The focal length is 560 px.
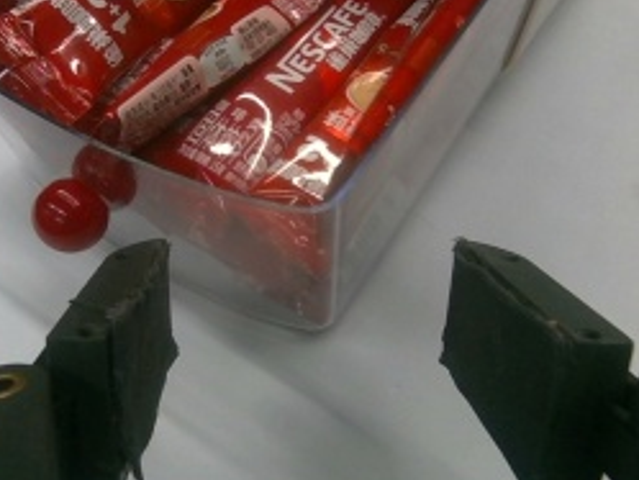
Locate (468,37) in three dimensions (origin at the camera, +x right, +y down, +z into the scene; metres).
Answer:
(0.033, -0.046, 0.131)

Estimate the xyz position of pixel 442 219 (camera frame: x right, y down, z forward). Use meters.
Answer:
(0.037, -0.006, 0.177)

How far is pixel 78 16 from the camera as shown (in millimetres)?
125

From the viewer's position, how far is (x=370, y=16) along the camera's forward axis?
0.155m

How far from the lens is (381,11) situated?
0.156 meters

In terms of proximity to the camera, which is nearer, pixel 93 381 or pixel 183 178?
pixel 93 381

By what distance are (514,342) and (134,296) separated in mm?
54

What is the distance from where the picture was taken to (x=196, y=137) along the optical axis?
133mm

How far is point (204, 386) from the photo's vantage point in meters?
0.136

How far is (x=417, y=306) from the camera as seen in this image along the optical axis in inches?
6.17

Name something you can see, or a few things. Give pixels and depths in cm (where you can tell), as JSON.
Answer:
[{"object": "clear plastic drawer", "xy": [332, 270]}, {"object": "red knob", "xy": [70, 214], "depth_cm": 11.9}]

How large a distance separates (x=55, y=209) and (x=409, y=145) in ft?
0.264

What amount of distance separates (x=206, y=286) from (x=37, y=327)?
0.152 feet

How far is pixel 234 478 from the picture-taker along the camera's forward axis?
0.124 m

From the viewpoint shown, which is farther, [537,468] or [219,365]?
[219,365]

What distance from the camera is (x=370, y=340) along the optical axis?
0.488 feet

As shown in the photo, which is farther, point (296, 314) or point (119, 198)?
point (296, 314)

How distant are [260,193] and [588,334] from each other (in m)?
0.073
